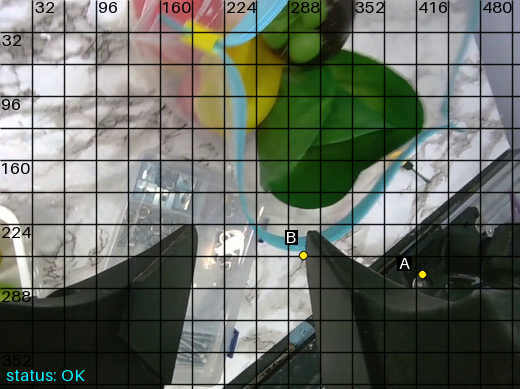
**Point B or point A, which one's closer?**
point B

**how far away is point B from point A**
~21.3 cm

